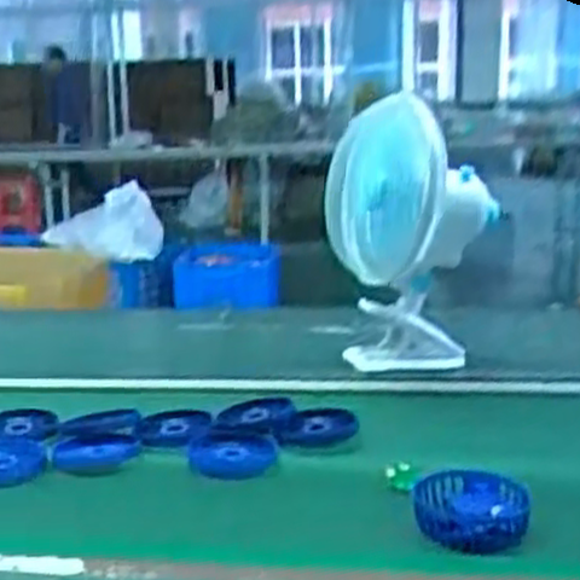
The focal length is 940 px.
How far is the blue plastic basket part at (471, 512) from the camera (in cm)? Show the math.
Endpoints: (413, 511), (530, 511)
True span: about 9.5 cm
Span in pixels = 530 - 413 = 117 px
Distance = focal length * true span / span in pixels = 940 * 9.5 / 117 = 76.3 cm
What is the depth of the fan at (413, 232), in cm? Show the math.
Endpoints: (407, 90), (416, 371)
True span: about 33.1 cm
Span in pixels = sqrt((416 - 407)^2 + (371 - 90)^2) = 281 px
Distance = focal length * true span / span in pixels = 940 * 33.1 / 281 = 110.7 cm
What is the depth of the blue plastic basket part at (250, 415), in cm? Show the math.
Endpoints: (217, 415), (290, 415)
True span: about 7.8 cm
Span in pixels = 290 - 217 = 73 px
Distance = focal length * true span / span in pixels = 940 * 7.8 / 73 = 100.4 cm
